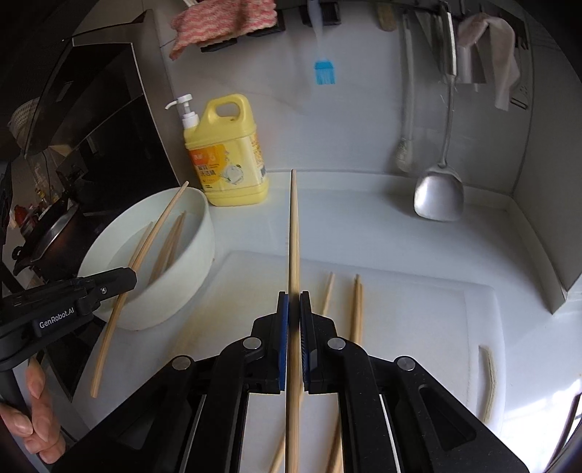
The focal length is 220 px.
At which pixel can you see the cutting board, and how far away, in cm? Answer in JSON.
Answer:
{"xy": [418, 291], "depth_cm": 23.5}

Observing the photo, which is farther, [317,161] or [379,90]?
[317,161]

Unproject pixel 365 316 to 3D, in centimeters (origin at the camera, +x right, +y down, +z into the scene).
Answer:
(7.9, 7.4, 22.7)

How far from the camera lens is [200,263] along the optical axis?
11.14 inches

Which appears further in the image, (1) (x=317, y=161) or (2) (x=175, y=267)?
(1) (x=317, y=161)

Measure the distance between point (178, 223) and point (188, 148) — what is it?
144 mm

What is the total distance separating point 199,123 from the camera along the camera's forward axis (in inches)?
13.04

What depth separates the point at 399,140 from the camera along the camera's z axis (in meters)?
0.335

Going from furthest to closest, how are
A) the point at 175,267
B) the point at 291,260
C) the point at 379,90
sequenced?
the point at 379,90 > the point at 175,267 > the point at 291,260

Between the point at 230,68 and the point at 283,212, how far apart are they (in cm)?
30.5

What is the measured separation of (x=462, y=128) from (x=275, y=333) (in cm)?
43.7

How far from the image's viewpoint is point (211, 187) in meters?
0.411

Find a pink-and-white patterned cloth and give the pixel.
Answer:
(218, 22)

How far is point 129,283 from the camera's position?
5.64 inches

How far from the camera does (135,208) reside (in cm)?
38.6

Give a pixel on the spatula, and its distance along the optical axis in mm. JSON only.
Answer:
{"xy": [438, 198], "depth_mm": 303}

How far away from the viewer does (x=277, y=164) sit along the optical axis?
44.3 centimetres

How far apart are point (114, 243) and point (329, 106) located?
0.503 meters

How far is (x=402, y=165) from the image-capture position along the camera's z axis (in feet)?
1.146

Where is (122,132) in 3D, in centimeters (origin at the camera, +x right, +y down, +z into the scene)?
(-40.0, -27.1, 35.9)
